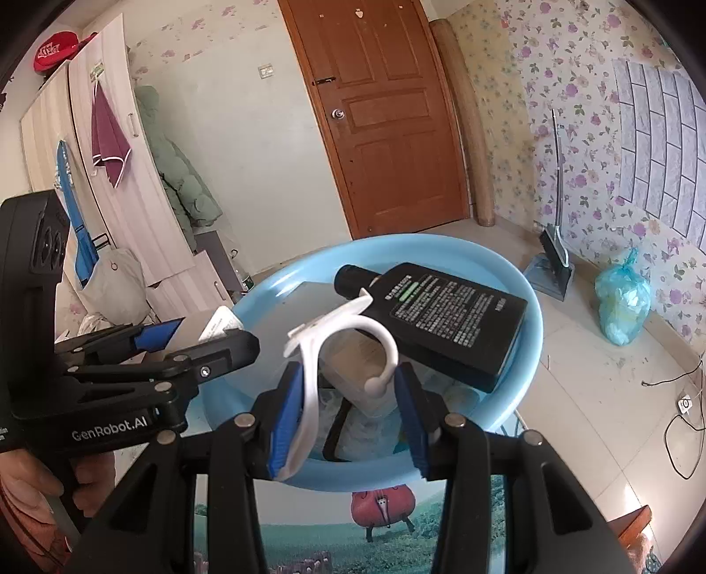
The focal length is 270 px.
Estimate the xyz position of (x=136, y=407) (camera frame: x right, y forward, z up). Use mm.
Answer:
(-75, 68, -39)

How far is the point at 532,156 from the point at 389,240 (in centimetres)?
136.4

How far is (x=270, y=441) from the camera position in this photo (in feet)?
0.230

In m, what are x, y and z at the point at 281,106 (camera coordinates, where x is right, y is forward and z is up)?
(-0.381, 1.210, 1.074)

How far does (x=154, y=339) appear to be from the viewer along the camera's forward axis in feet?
0.492

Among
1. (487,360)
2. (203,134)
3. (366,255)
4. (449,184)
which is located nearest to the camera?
(487,360)

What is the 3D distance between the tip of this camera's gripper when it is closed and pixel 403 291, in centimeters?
5.4

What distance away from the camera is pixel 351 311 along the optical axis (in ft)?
0.440

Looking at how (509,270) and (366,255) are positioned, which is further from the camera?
(366,255)

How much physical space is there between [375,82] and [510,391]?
1.717 metres

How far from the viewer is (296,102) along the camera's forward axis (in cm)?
121.4

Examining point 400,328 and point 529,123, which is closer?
point 400,328

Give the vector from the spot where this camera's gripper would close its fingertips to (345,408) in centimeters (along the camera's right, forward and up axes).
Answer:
(-0.4, 4.0, -3.7)

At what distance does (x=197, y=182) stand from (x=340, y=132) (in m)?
0.841

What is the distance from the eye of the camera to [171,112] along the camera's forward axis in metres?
1.031

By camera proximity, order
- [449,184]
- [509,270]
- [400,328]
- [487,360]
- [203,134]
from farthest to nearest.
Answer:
[449,184], [203,134], [509,270], [400,328], [487,360]

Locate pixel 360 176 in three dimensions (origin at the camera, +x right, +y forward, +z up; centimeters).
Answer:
(6.4, 152.5, 73.1)

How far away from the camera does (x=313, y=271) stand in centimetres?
28.8

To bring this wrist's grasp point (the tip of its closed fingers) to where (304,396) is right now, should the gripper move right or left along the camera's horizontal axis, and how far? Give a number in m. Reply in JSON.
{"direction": "left", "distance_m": 0.020}

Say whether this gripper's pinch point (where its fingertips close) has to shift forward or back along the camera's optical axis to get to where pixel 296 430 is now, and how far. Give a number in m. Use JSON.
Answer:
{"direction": "back", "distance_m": 0.034}

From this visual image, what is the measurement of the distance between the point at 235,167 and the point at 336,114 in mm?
653

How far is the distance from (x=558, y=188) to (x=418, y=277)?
3.785 ft

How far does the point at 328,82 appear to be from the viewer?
3.877 ft

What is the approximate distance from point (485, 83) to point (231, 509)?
1.819 metres

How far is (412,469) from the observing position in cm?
8.9

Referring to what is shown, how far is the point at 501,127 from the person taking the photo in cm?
114.9

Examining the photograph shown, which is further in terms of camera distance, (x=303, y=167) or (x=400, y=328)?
(x=303, y=167)
